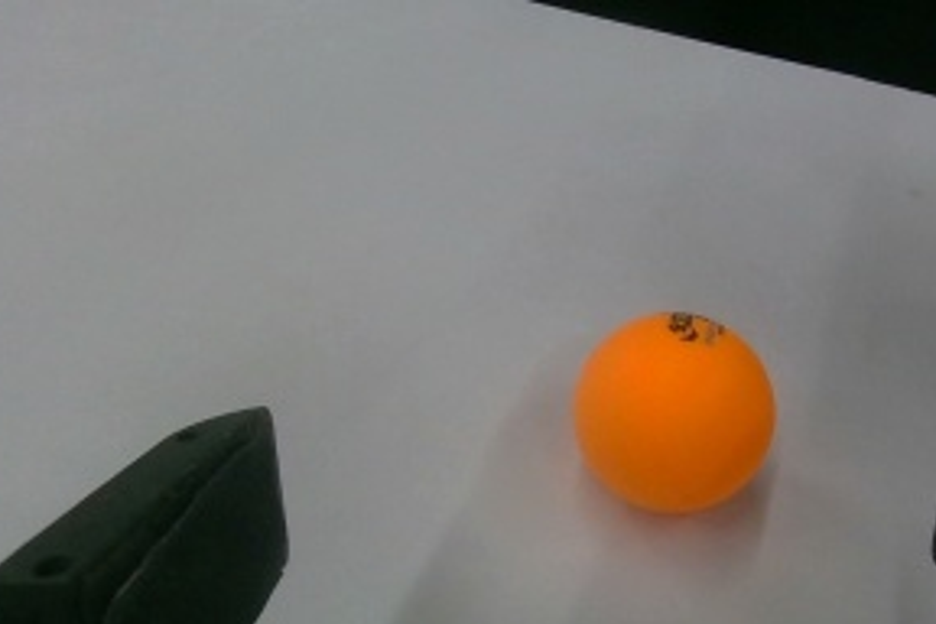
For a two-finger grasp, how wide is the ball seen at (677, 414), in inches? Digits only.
1.5
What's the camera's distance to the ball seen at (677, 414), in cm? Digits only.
12.6
